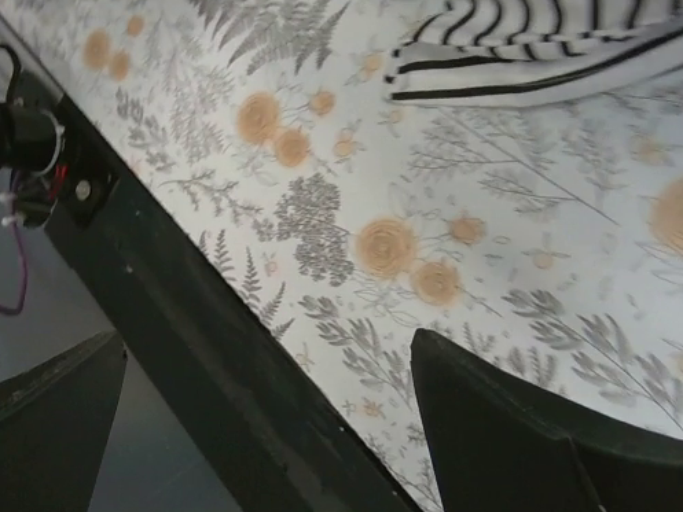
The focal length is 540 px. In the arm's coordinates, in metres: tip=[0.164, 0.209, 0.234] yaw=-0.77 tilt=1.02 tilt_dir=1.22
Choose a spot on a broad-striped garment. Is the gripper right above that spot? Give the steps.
Broad-striped garment: at (550, 19)
Spot straight below the gripper: (468, 312)
Gap right in the picture ≈ 0.052 m
Gap up in the picture ≈ 0.158 m
Picture right, in the arm's axes = (cos(yaw), sin(yaw)) = (cos(-0.77), sin(-0.77)) = (0.718, -0.696)
Picture up, in the arm's axes = (-sin(yaw), cos(yaw)) = (0.696, 0.718)
Move = gap right × picture right + gap up × picture up = 0.052 × (0.718, -0.696) + 0.158 × (0.696, 0.718) = (0.147, 0.077) m
New position = tip + move = (0.164, 0.209) + (0.147, 0.077) = (0.311, 0.286) m
Distance to move = √(0.147² + 0.077²) = 0.166 m
Lined up (within 0.02 m)? 0.166 ≥ 0.02, so no
